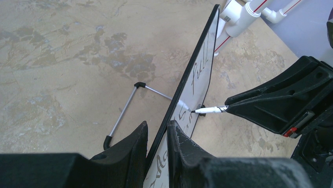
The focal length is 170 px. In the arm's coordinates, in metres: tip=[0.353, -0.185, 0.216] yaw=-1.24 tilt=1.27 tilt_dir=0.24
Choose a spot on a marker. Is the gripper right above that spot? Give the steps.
Marker: pixel (210, 110)
Going straight down, the gripper lands at: (160, 123)
Gap right in the image ≈ 0.097 m
Gap up in the image ≈ 0.045 m
Image right, in the arm's axes = (cos(yaw), sin(yaw)) = (cos(-1.24), sin(-1.24)) = (0.325, -0.946)
Image up, in the arm's axes = (-sin(yaw), cos(yaw)) = (0.946, 0.325)
Move = gap right × image right + gap up × image up = 0.097 × (0.325, -0.946) + 0.045 × (0.946, 0.325) = (0.074, -0.077) m
Target = tip + move = (0.353, -0.185) + (0.074, -0.077) = (0.427, -0.262) m
Length of the move = √(0.074² + (-0.077)²) = 0.107 m
Lined up (within 0.02 m)? 0.107 ≥ 0.02, so no
